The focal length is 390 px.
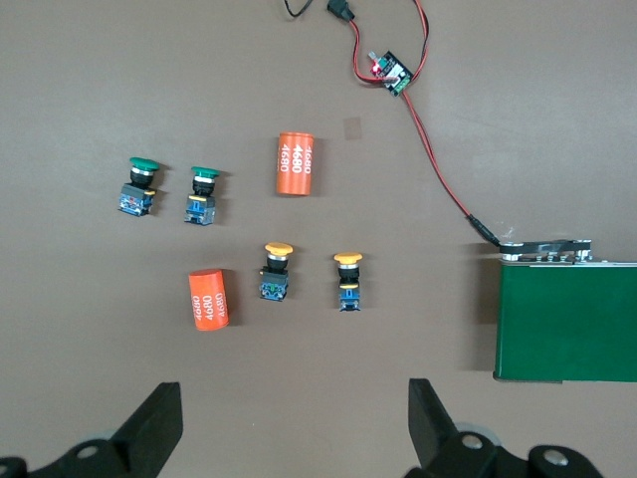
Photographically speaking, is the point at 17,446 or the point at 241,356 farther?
the point at 17,446

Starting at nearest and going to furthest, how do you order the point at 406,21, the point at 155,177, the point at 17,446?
the point at 406,21
the point at 155,177
the point at 17,446

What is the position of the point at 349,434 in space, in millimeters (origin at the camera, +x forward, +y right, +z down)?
(593, 44, 296)

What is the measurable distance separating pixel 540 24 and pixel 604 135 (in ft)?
0.55

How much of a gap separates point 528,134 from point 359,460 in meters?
0.54

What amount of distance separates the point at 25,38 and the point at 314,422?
0.70m

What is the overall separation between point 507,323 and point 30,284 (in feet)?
2.30

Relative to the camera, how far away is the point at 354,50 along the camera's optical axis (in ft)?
1.68

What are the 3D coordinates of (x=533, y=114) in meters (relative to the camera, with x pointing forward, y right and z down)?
(0.508, 0.282, -0.172)

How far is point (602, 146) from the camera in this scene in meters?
0.51

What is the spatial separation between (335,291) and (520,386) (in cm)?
30.5

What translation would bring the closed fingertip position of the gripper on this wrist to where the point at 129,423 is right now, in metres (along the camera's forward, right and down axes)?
(-0.047, -0.049, -0.007)

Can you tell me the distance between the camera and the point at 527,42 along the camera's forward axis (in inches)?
19.54

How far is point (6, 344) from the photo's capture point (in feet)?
2.02

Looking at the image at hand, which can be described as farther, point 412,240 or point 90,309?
point 90,309

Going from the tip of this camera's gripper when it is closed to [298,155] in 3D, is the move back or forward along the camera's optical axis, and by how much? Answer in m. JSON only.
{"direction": "forward", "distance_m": 0.336}

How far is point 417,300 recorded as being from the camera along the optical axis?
0.56 metres

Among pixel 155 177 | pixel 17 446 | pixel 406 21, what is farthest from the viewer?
pixel 17 446

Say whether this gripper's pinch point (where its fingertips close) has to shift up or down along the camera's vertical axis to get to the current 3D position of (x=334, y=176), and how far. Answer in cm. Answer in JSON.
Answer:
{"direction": "up", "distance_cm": 15.5}

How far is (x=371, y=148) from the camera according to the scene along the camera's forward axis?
1.744 ft

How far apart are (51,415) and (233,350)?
33.3 centimetres

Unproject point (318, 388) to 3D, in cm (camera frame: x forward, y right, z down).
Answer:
(58.7, -0.6, 22.2)

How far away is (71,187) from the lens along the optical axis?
572 mm

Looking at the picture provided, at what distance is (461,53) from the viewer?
19.86 inches

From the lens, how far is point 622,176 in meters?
0.51

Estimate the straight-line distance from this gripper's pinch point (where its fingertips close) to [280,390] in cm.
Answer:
46.1
